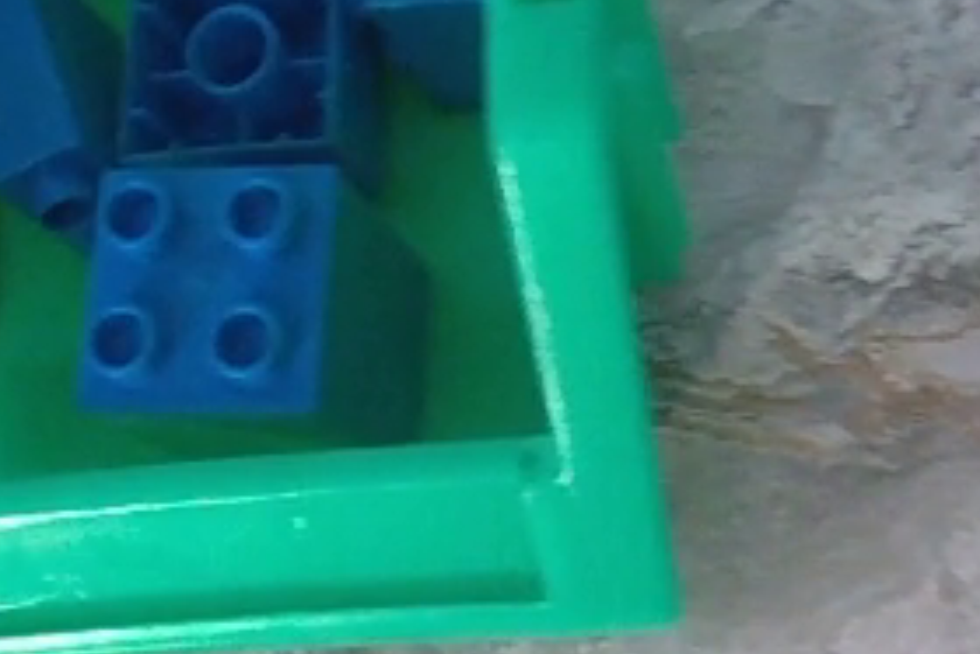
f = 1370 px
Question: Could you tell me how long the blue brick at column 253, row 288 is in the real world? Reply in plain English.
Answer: Best guess, 4.5 centimetres.

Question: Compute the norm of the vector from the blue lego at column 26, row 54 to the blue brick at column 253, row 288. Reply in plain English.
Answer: I get 5.5 centimetres.

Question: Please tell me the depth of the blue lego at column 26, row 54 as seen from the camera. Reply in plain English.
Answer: Its depth is about 18.6 centimetres.

